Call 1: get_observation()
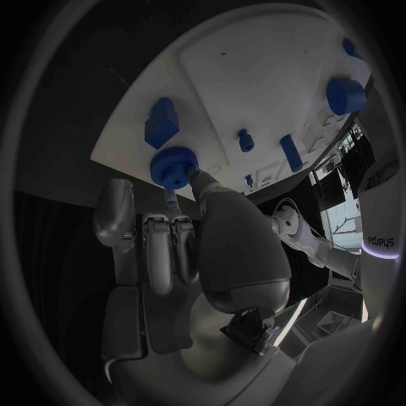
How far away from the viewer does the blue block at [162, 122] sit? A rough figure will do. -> The estimated depth of the blue block at [162, 122] from the camera is 59 mm.
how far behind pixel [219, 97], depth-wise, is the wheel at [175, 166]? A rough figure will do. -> Measured from the camera, the wheel at [175, 166] sits behind pixel [219, 97] by 58 mm.
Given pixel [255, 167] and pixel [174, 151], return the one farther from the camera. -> Seen from the camera, of pixel [255, 167] and pixel [174, 151] the further one is pixel [255, 167].
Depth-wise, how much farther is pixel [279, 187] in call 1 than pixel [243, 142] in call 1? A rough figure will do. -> Pixel [279, 187] in call 1 is farther from the camera than pixel [243, 142] in call 1 by 334 mm.
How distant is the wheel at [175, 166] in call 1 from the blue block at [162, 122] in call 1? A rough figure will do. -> The distance of the blue block at [162, 122] in call 1 from the wheel at [175, 166] in call 1 is about 63 mm.
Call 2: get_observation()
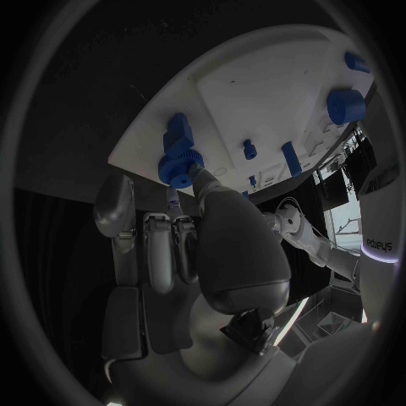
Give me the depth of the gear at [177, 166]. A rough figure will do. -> The gear at [177, 166] appears at a camera distance of 131 mm.
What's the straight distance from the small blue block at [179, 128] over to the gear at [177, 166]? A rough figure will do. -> distance from the small blue block at [179, 128] to the gear at [177, 166] is roughly 57 mm
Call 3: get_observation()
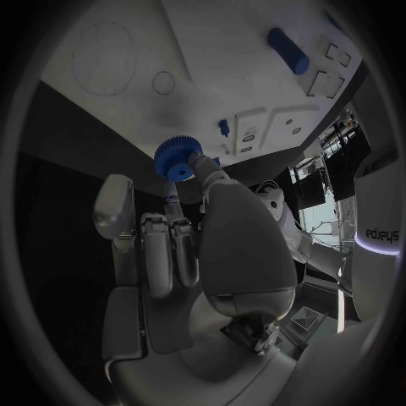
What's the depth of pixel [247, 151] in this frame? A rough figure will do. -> Relative to the camera, pixel [247, 151] sits at a depth of 250 mm.
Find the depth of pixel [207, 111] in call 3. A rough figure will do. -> Pixel [207, 111] in call 3 lies at roughly 135 mm from the camera.
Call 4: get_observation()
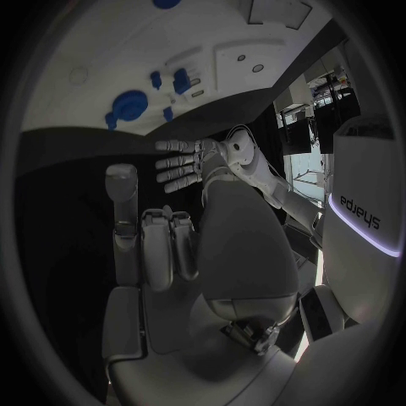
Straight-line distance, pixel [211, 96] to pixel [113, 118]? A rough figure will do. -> The 3D distance between pixel [211, 96] and pixel [113, 118] comes to 214 mm.
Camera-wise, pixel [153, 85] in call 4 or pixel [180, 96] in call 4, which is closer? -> Comparing pixel [153, 85] in call 4 and pixel [180, 96] in call 4, the smaller distance from the camera belongs to pixel [153, 85] in call 4.
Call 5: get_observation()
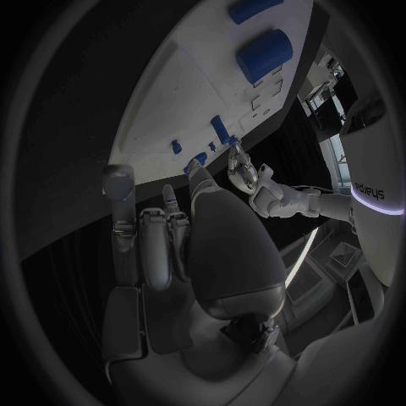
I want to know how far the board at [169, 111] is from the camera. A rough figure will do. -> Seen from the camera, the board at [169, 111] lies at a depth of 102 mm.
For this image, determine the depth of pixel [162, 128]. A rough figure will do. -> The distance between the lens and pixel [162, 128] is 119 mm.
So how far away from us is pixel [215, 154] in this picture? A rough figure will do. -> Pixel [215, 154] appears at a camera distance of 390 mm.
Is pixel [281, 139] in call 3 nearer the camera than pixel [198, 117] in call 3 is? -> nope
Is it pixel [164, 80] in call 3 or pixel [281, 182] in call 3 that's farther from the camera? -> Of pixel [164, 80] in call 3 and pixel [281, 182] in call 3, the one with the larger depth is pixel [281, 182] in call 3.
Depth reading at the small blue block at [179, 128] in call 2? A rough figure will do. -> The distance from the camera to the small blue block at [179, 128] in call 2 is 77 mm.
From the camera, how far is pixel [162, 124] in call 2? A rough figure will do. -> In camera coordinates, pixel [162, 124] in call 2 has a depth of 88 mm.
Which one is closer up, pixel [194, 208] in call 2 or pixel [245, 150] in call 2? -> From the camera's viewpoint, the closer of pixel [194, 208] in call 2 and pixel [245, 150] in call 2 is pixel [245, 150] in call 2.
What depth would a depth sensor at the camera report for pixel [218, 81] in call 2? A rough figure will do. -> The distance from the camera to pixel [218, 81] in call 2 is 53 mm.
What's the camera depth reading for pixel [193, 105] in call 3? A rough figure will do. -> Pixel [193, 105] in call 3 is at a depth of 121 mm.
